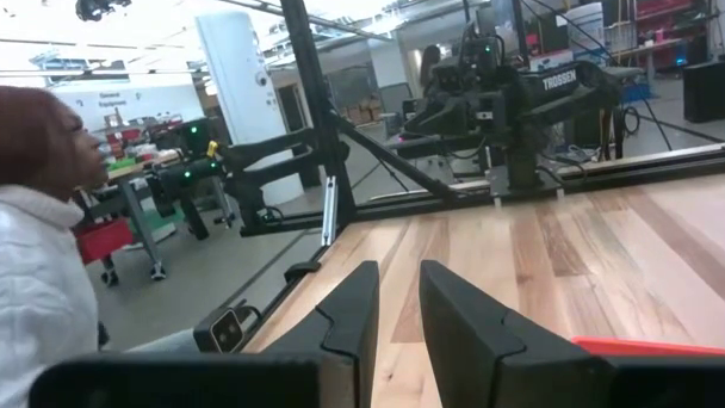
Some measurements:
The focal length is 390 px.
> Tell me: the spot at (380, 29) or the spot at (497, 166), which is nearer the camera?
the spot at (497, 166)
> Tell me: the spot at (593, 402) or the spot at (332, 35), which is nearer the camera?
the spot at (593, 402)
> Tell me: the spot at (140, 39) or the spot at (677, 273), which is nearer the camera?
the spot at (677, 273)
